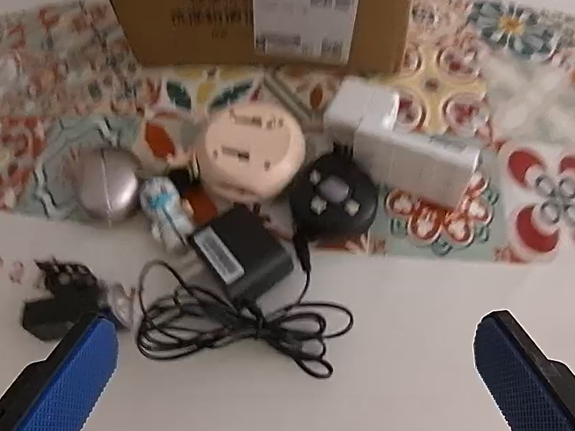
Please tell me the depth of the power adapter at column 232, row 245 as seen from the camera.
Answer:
~0.240 m.
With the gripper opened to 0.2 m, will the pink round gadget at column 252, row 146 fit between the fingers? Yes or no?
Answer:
Yes.
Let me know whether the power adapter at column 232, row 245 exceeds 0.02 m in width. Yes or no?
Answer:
Yes.
